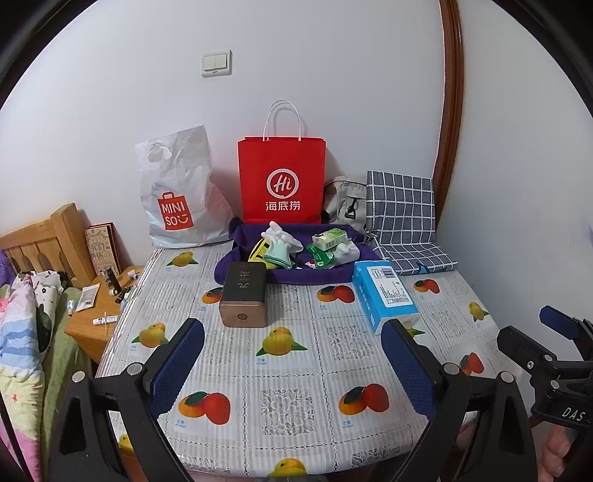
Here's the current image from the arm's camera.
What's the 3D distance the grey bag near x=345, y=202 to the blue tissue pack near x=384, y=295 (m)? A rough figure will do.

0.35

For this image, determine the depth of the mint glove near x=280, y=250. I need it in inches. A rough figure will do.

21

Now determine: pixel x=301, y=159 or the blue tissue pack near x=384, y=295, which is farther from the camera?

pixel x=301, y=159

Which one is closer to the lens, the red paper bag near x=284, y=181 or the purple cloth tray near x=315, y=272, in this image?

purple cloth tray

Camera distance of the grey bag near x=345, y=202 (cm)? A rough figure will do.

66

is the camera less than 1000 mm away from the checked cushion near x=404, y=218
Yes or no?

Yes

